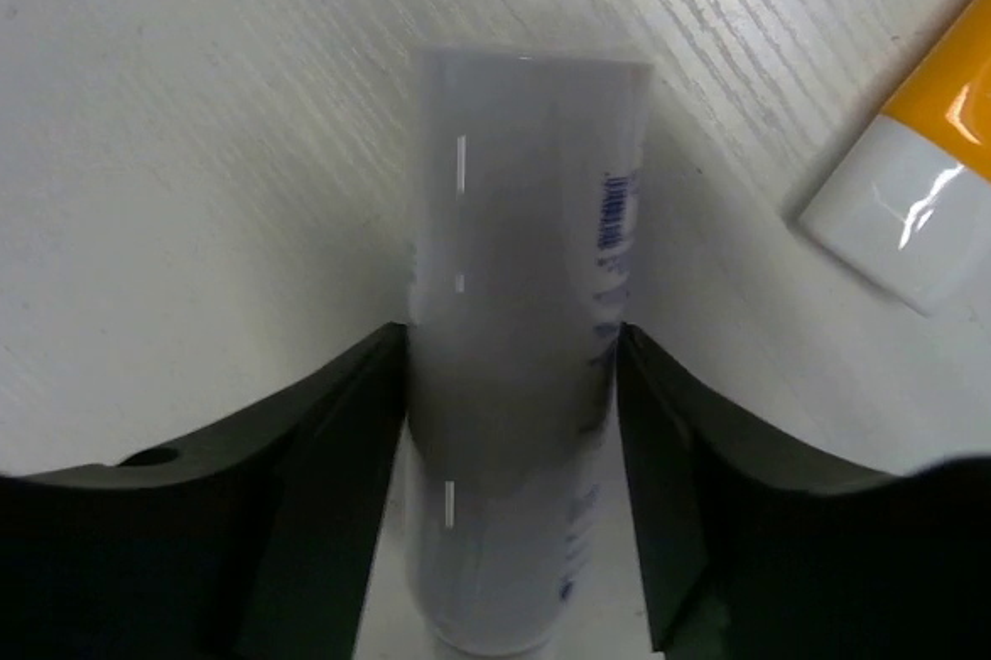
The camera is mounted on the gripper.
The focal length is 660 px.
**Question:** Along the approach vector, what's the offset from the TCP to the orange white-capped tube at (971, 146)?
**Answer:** 1.3 centimeters from the fingertips.

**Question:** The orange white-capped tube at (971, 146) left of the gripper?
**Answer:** no

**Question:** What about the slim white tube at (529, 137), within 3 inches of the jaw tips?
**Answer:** yes

